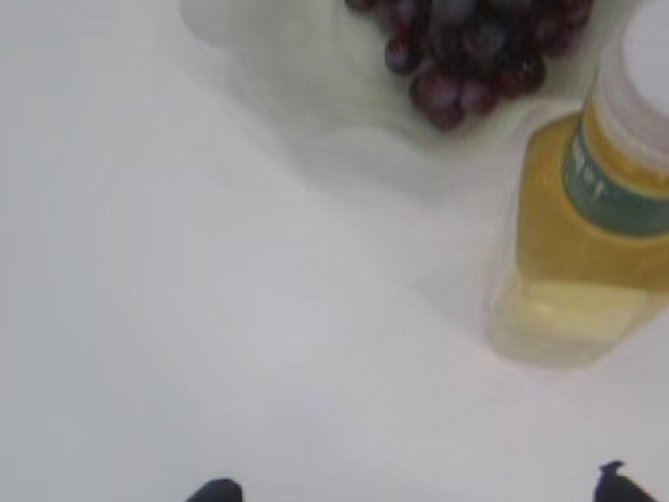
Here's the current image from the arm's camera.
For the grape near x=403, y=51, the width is 1.8 cm.
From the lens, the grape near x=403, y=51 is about 35.1 cm away.
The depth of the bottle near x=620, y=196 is 18.0 cm.
